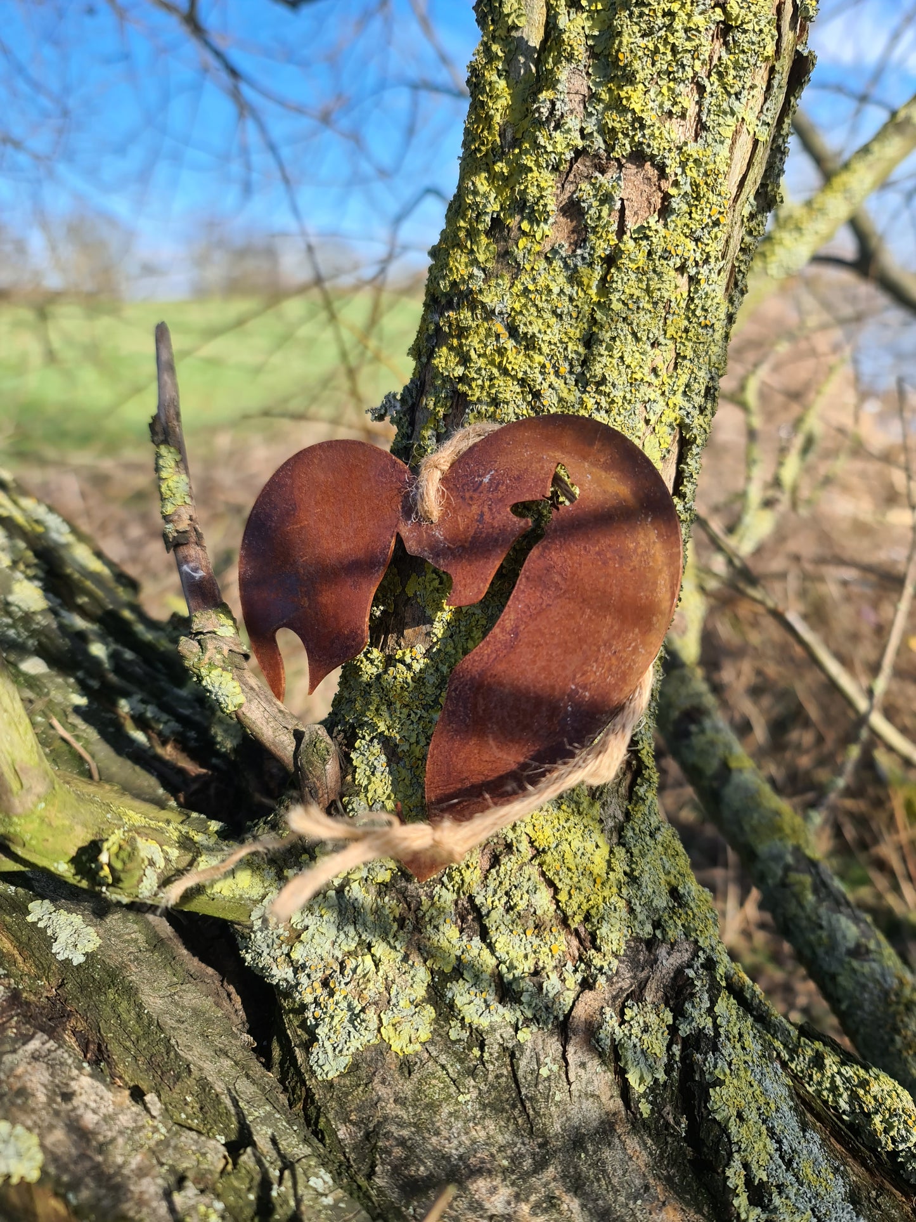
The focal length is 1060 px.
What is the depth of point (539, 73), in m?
0.240
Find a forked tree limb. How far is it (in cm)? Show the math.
Location: (216, 616)
Edge pixels: (158, 326), (322, 806)
Size in the image = sqrt((322 - 158)**2 + (806 - 326)**2) = 507 px
Actual size ~ 12.1 cm
Depth = focal length * actual size / size in the image = 1060 * 12.1 / 507 = 25.3 cm
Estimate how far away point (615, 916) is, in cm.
24.1
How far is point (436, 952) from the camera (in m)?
0.235
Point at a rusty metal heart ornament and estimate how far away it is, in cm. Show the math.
Location: (548, 606)
Edge pixels: (243, 544), (668, 624)
Size in the image = sqrt((668 - 243)**2 + (624 - 544)**2) = 432 px
Actual size ~ 9.2 cm
Depth = focal length * actual size / size in the image = 1060 * 9.2 / 432 = 22.6 cm
